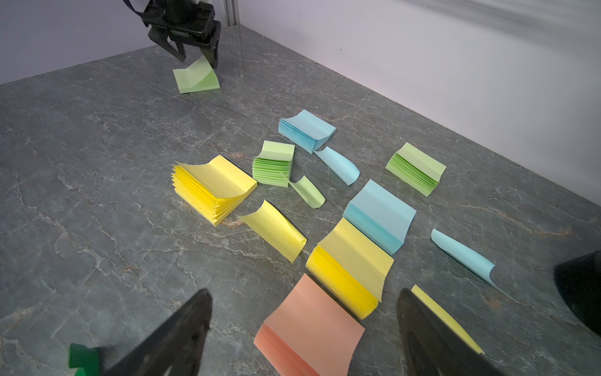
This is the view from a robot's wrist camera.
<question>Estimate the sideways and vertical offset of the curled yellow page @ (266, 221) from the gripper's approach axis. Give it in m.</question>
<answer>Left: 0.049 metres and down: 0.077 metres.</answer>
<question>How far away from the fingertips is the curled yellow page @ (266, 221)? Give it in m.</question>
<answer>About 0.185 metres.</answer>
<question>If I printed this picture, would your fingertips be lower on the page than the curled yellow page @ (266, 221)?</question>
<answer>Yes.</answer>
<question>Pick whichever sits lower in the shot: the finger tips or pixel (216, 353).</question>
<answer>Pixel (216, 353).</answer>
